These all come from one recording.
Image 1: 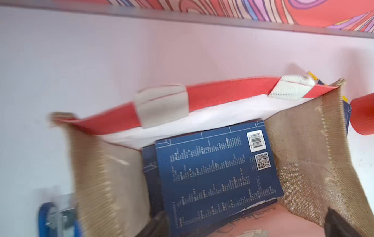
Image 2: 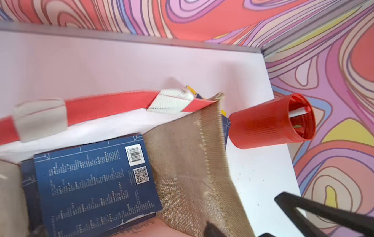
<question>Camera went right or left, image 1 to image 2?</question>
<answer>Right.</answer>
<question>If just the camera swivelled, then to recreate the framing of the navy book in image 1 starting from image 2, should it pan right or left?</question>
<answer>Left.</answer>
